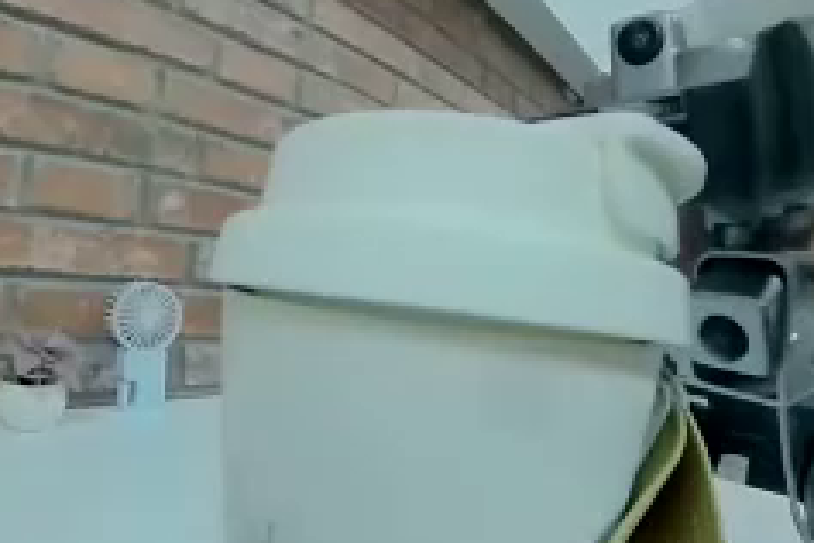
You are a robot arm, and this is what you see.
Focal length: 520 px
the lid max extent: 59mm
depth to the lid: 61mm
